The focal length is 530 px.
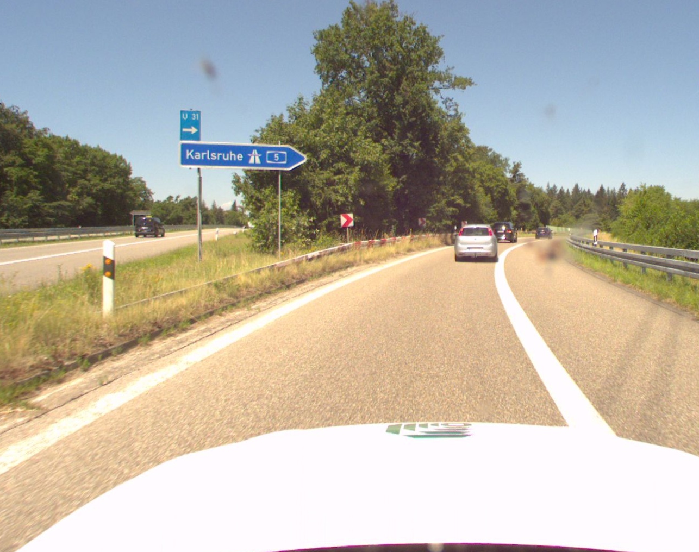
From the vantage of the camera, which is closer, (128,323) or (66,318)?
(66,318)

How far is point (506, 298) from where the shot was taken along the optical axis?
10080 millimetres

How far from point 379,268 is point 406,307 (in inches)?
292

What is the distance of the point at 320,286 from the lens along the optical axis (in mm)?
12080

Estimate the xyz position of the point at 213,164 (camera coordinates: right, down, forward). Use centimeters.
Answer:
(-430, -363, 1773)

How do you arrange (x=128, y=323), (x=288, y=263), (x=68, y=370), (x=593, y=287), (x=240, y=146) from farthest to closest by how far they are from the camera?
1. (x=240, y=146)
2. (x=288, y=263)
3. (x=593, y=287)
4. (x=128, y=323)
5. (x=68, y=370)

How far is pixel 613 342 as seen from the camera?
629 centimetres

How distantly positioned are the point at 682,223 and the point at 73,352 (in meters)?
23.4

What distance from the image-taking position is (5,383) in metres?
4.91

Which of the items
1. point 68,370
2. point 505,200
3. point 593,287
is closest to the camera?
point 68,370

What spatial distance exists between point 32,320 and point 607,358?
20.1 feet

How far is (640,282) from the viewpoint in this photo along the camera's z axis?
11367 mm

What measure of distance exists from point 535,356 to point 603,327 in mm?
2199

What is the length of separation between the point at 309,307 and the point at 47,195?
294 ft

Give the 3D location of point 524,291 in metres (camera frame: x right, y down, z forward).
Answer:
(3.78, 0.34, 10.98)

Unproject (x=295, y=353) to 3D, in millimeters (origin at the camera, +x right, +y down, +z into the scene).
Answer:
(-558, 836, 6171)

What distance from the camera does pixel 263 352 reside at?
623 centimetres

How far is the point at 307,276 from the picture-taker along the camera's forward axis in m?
13.4

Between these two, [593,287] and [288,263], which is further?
[288,263]

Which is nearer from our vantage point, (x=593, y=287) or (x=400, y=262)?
(x=593, y=287)

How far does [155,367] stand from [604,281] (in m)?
11.0

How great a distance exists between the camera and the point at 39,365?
5400 mm

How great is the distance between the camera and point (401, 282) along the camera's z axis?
12.8 metres
